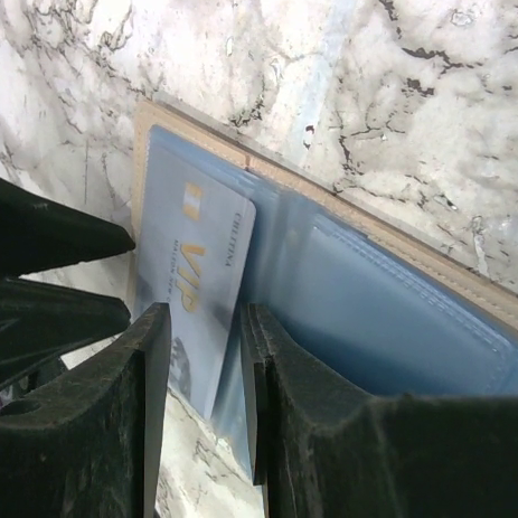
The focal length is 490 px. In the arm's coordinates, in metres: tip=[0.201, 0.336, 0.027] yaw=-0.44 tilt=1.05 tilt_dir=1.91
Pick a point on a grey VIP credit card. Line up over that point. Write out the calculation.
Grey VIP credit card: pixel (197, 218)
Spot straight below the gripper: (233, 305)
Gap right in the picture: about -0.018 m
Gap up in the picture: about 0.027 m
Picture right, in the arm's axes = (cos(yaw), sin(yaw)) = (cos(-0.44), sin(-0.44)) = (0.905, -0.426)
Picture up, in the arm's axes = (-sin(yaw), cos(yaw)) = (0.426, 0.905)
Move = gap right * picture right + gap up * picture up = -0.018 * (0.905, -0.426) + 0.027 * (0.426, 0.905) = (-0.005, 0.032) m
New position = tip + move = (0.201, 0.336) + (-0.005, 0.032) = (0.196, 0.368) m
Length of the move = sqrt((-0.005)^2 + 0.032^2) = 0.032 m
Lined up before moving (within 0.02 m)? 0.032 >= 0.02, so no
